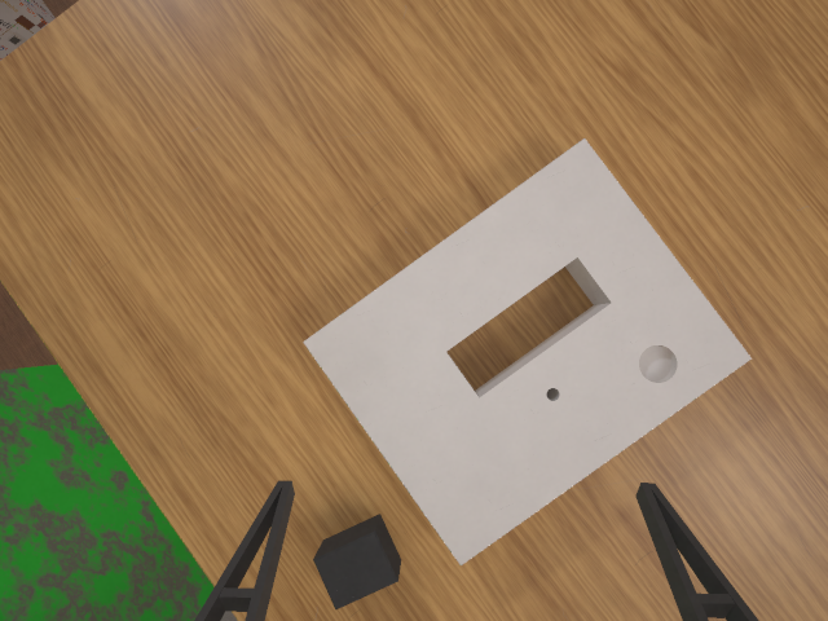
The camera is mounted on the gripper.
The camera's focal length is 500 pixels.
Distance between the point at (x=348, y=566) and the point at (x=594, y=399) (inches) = 5.9 inches
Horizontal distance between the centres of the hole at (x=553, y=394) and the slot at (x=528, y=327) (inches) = 1.4 inches
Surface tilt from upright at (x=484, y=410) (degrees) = 90 degrees
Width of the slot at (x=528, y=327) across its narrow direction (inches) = 1.1 inches
